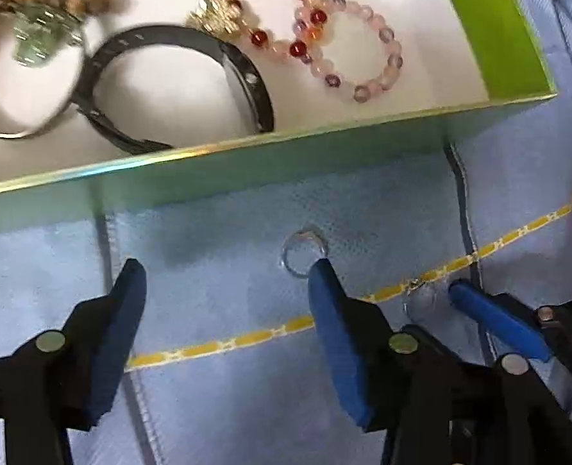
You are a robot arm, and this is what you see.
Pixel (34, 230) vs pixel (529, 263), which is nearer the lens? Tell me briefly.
Should be pixel (34, 230).
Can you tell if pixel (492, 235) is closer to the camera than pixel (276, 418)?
no
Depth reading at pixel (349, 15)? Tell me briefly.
Approximately 17.2cm.
